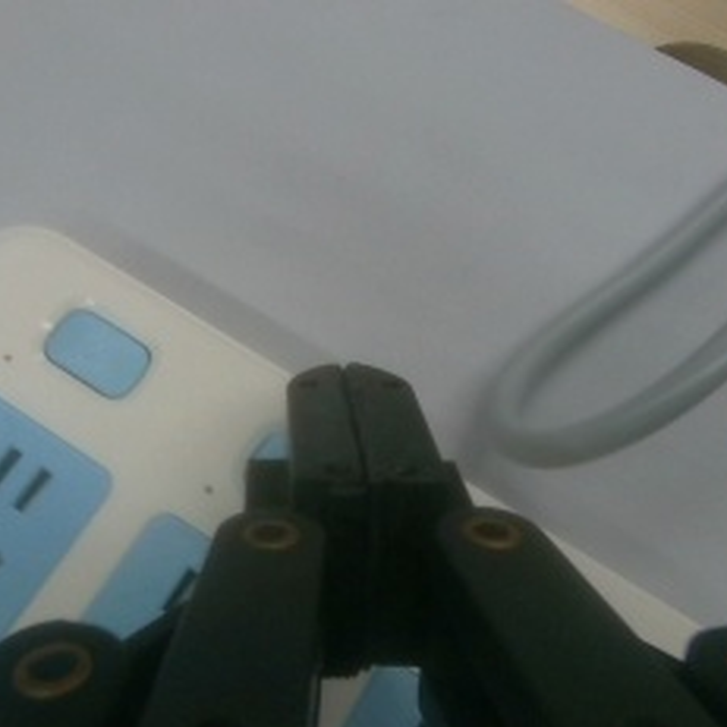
**Question:** Moving the blue switch button @ (99,350) the least distance sideways to touch a side border, which border, right or left, would it touch?
**Answer:** Left

**Question:** Within the frame, could more equal-width items be lined up side by side to the left of the blue switch button @ (99,350) than to its right?
**Answer:** No

